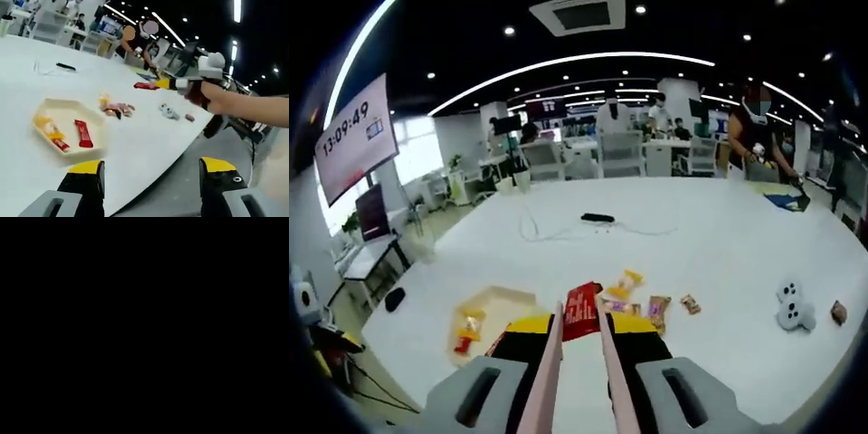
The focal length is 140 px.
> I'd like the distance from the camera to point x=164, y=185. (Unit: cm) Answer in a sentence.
From the lens, point x=164, y=185 is about 36.3 centimeters away.
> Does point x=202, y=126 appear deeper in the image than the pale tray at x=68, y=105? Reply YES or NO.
YES
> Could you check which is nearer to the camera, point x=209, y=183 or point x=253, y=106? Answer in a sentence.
From the camera's viewpoint, the closer of point x=209, y=183 and point x=253, y=106 is point x=209, y=183.
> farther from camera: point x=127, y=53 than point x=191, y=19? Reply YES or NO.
NO
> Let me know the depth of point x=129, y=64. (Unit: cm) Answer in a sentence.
The distance between the lens and point x=129, y=64 is 178.1 centimeters.
